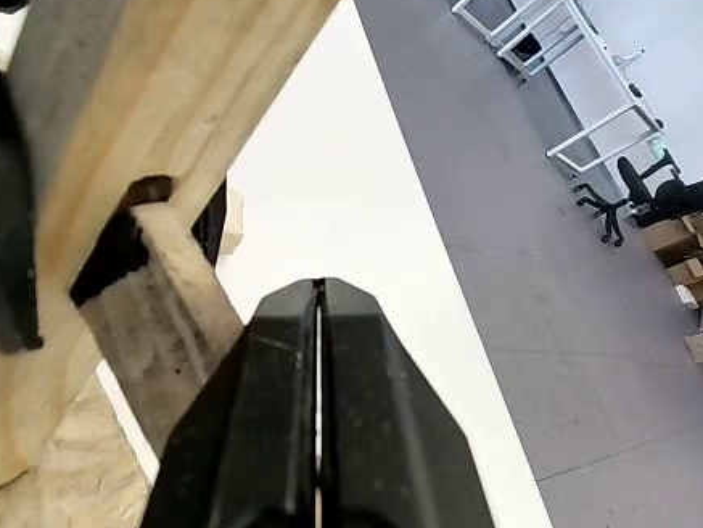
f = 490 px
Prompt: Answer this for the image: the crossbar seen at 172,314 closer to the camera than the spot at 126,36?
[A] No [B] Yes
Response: A

